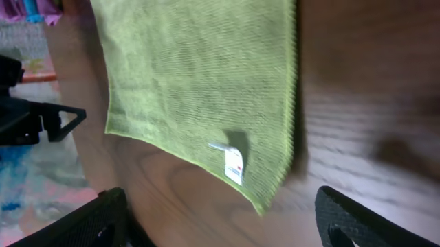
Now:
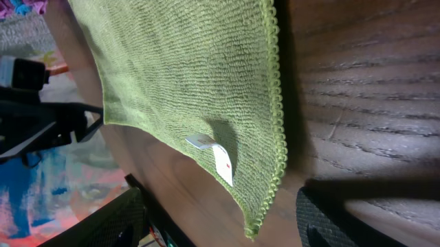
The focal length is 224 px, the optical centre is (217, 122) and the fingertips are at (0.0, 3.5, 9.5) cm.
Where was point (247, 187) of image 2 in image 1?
[255, 183]
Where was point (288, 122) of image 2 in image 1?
[294, 135]
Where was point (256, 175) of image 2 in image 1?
[264, 172]
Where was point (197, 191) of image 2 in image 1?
[193, 201]
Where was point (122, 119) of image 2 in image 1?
[124, 131]
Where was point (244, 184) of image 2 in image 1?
[253, 181]
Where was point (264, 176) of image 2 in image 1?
[272, 172]
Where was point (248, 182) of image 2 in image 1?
[257, 179]
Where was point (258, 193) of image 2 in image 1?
[266, 185]
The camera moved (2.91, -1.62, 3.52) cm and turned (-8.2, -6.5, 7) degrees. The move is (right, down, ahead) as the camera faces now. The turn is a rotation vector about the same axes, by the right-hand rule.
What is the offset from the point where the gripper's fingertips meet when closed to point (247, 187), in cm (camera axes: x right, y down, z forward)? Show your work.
Same point in image 1: (255, 183)
Lens distortion: small
Corrected for the turn = (255, 183) rotated by (8.2, 6.5, -7) degrees = (286, 144)
Parallax in y = 144 − 187 = -43 px
Pixels from centre = 144 − 122 = 22 px
Depth = (focal length × move down − pixels from centre × move ahead) / parallax = (224 × (-1.62) − 22 × 3.52) / (-43) = (-362.88 − 77.44) / (-43) = -440.32 / (-43) = 10.2 cm
Right of the camera = (x − centre x) × depth / focal length = (247 − 217) × 10.2 / 224 = 1.4 cm
Down from the camera = (y − centre y) × depth / focal length = (187 − 122) × 10.2 / 224 = 3.0 cm
Offset = (right, down, depth) − fingertips = (1.4, 3.0, 10.2) − (0.0, 3.5, 9.5) = (1.4, -0.5, 0.7) cm
Between the fingers? maybe
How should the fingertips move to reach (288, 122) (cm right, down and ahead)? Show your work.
Same point in image 1: (294, 135)
Lens distortion: small
Corrected for the turn = (294, 135) rotated by (8.2, 6.5, -7) degrees = (323, 91)
Parallax in x = 323 − 288 = 35 px
Pixels from centre = 323 − 217 = 106 px
Depth = (focal length × move right − pixels from centre × move ahead) / parallax = (224 × 2.91 − 106 × 3.52) / 35 = (651.84 − 373.12) / 35 = 278.72 / 35 = 8.0 cm
Right of the camera = (x − centre x) × depth / focal length = (288 − 217) × 8.0 / 224 = 2.5 cm
Down from the camera = (y − centre y) × depth / focal length = (122 − 122) × 8.0 / 224 = 0.0 cm
Offset = (right, down, depth) − fingertips = (2.5, 0.0, 8.0) − (0.0, 3.5, 9.5) = (2.5, -3.5, -1.5) cm
Between the fingers? no
